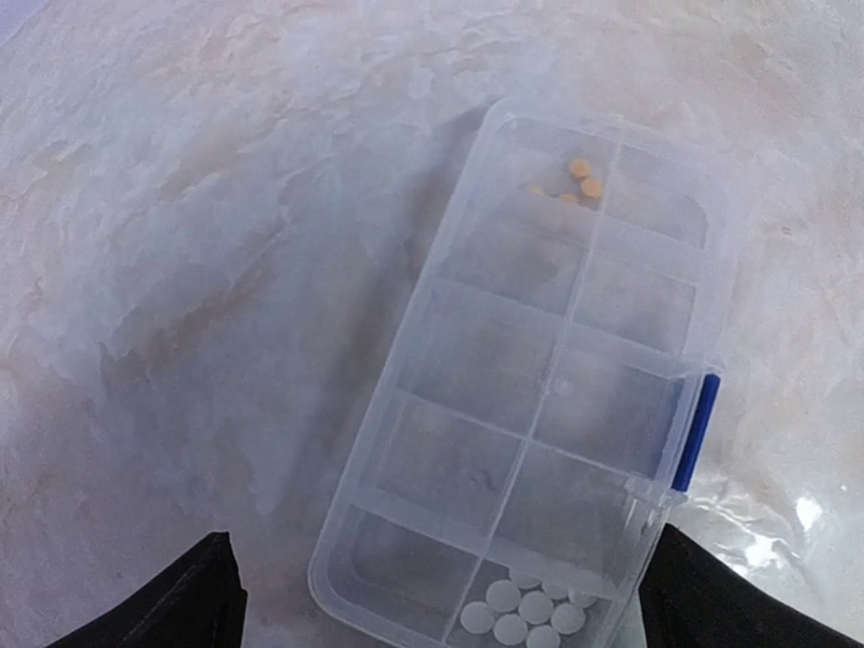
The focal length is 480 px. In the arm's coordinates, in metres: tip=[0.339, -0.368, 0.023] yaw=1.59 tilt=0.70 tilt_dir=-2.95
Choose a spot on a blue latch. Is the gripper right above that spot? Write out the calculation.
Blue latch: at (695, 432)
Where the gripper would land: (447, 546)
Gap right in the image ≈ 0.062 m
Gap up in the image ≈ 0.024 m
Image right, in the arm's axes = (cos(yaw), sin(yaw)) = (cos(1.59), sin(1.59)) = (-0.019, 1.000)
Image up, in the arm's axes = (-sin(yaw), cos(yaw)) = (-1.000, -0.019)
Move = gap right × image right + gap up × image up = 0.062 × (-0.019, 1.000) + 0.024 × (-1.000, -0.019) = (-0.025, 0.062) m
Target = tip + move = (0.339, -0.368) + (-0.025, 0.062) = (0.314, -0.306) m
Distance to move = √((-0.025)² + 0.062²) = 0.067 m
Lined up (within 0.02 m)? 0.067 ≥ 0.02, so no
